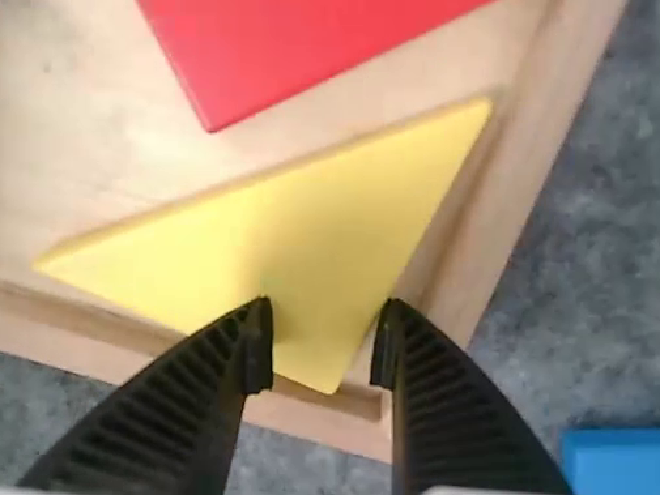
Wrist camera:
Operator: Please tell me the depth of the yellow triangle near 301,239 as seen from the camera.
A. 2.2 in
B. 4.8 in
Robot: B. 4.8 in
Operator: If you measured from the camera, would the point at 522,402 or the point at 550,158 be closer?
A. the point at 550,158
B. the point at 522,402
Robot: A. the point at 550,158
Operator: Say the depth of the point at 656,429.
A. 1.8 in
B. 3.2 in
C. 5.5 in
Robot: C. 5.5 in
